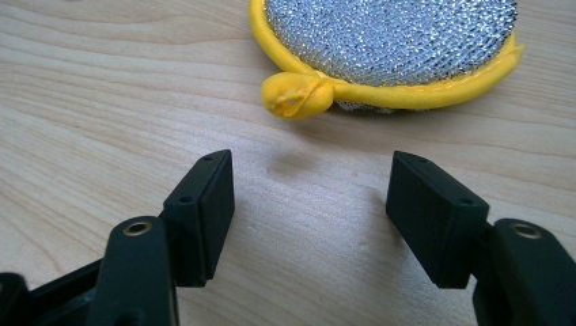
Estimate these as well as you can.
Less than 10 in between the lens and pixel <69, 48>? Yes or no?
yes
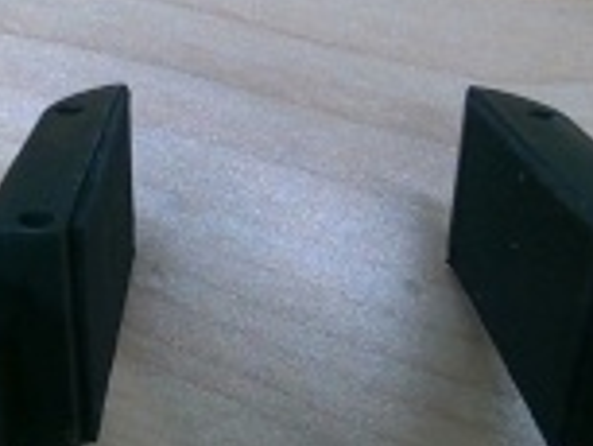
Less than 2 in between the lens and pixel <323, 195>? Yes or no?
no
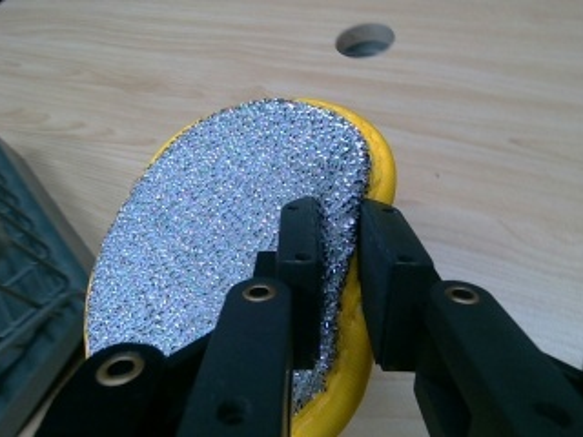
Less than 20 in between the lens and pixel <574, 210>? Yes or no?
yes
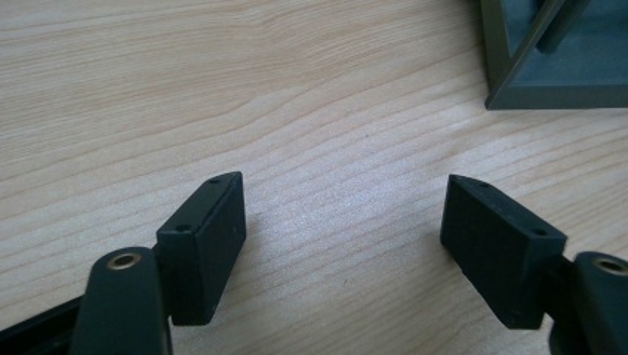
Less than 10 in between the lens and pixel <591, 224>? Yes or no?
yes
